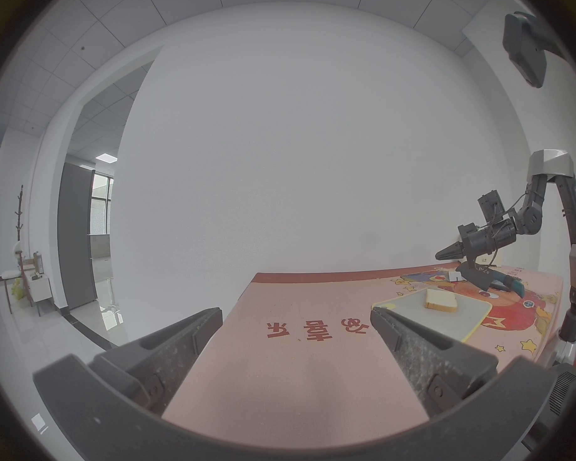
From where the camera is, is point [303, 361] the more distant one compared to point [267, 121]?
(A) No
(B) Yes
Answer: (A)
What's the camera depth reading for point [324, 99]?
(A) 123 centimetres
(B) 59 centimetres
Answer: (B)
So is point [194, 147] further from the camera than 100 centimetres, would you say?
(A) No
(B) Yes
Answer: (A)
How far off is point [230, 103] from whoever took this picture?
(A) 92 centimetres
(B) 24 centimetres
(C) 59 centimetres
(D) 38 centimetres
Answer: (C)
How much distance separates the camera from point [419, 167]?
(A) 61 centimetres
(B) 36 centimetres
Answer: (A)
More than 30 centimetres between the camera and point [377, 248]?
(A) No
(B) Yes
Answer: (B)
